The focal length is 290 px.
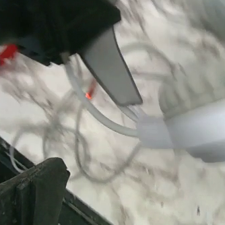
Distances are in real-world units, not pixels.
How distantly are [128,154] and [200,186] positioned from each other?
12.0 cm

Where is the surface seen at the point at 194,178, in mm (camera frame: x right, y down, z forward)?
(119, 96, 407)

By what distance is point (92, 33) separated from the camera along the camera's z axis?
0.854 feet

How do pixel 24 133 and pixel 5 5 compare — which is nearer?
pixel 5 5

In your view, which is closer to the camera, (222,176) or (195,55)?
(222,176)

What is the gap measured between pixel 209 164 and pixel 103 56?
0.23 metres

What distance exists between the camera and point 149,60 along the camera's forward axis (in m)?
0.47

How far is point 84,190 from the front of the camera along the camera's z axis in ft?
1.56

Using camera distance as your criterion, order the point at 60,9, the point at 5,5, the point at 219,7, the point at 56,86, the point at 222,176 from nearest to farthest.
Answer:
the point at 5,5, the point at 60,9, the point at 219,7, the point at 222,176, the point at 56,86

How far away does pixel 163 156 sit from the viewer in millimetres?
432

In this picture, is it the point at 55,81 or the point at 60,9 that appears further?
the point at 55,81

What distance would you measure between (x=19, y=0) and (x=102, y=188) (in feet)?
1.08

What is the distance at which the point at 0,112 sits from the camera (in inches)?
22.53

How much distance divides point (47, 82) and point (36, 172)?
0.43 meters

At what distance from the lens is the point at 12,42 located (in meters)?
0.23

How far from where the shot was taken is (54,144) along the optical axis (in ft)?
1.68

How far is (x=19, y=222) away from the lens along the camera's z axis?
4.13 inches

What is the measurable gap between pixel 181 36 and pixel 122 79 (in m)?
0.22

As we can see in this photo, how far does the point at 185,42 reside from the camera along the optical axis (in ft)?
1.46

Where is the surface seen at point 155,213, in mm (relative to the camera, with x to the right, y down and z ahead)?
(65, 150, 422)

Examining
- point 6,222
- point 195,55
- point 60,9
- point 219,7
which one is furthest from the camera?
point 195,55

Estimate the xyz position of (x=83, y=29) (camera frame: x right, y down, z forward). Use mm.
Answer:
(-23, -68, 251)

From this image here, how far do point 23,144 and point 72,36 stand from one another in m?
0.34
